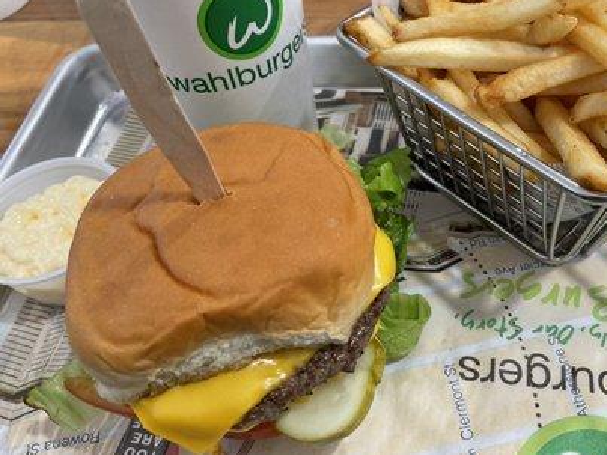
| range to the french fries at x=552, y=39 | 30.6 centimeters |
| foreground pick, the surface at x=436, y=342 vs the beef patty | the beef patty |
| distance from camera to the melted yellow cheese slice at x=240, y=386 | 27.8 centimeters |
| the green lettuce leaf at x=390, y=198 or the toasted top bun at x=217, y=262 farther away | the green lettuce leaf |
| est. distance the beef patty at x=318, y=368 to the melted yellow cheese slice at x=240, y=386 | 2.5 centimeters |
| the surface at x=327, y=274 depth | 27.3 centimeters |
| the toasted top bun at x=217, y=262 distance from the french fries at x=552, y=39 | 13.3 centimeters |
